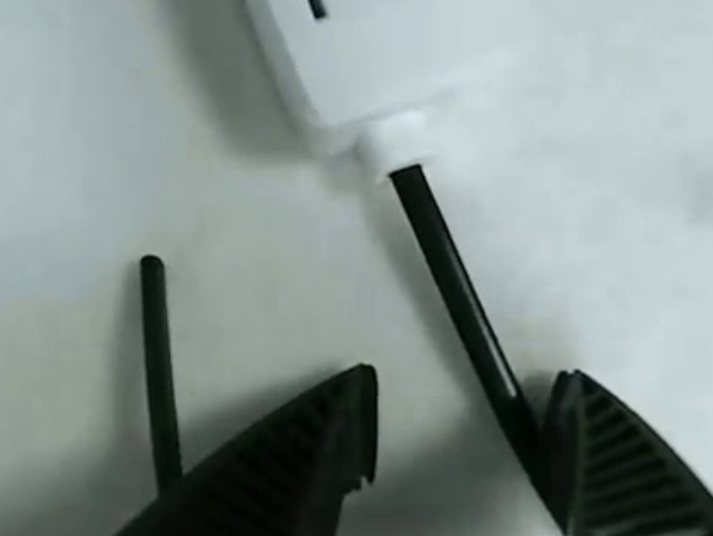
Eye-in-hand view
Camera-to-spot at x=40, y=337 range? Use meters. Around 0.143 meters.
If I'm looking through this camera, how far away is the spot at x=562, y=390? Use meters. The depth is 0.125 meters.
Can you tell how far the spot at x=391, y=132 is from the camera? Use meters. That's 0.135 meters.
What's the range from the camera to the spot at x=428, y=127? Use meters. I'd say 0.145 meters.
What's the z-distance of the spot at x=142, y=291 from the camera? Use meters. I'd estimate 0.140 meters.
